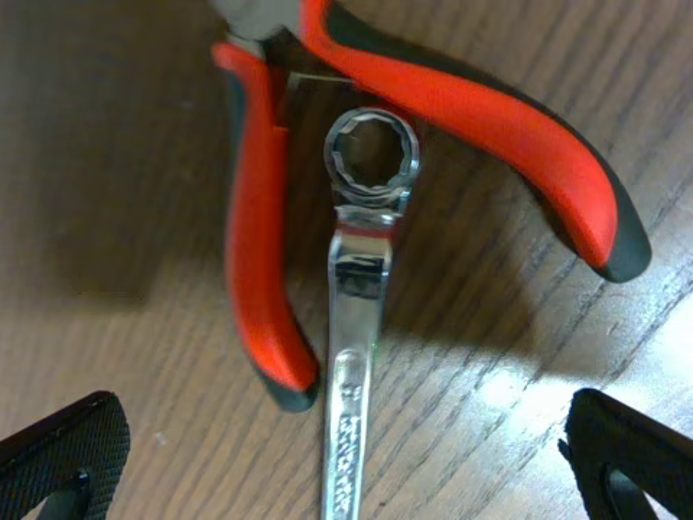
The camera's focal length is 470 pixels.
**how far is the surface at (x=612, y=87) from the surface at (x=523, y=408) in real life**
72 mm

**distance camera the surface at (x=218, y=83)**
100 mm

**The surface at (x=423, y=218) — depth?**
102 mm

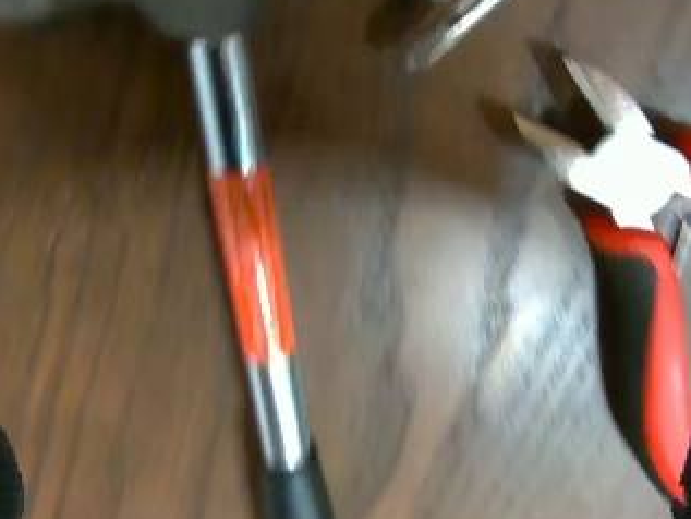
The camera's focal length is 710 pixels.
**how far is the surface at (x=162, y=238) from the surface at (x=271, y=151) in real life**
26 mm

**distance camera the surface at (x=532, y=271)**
134 mm

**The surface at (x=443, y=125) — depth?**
121 mm

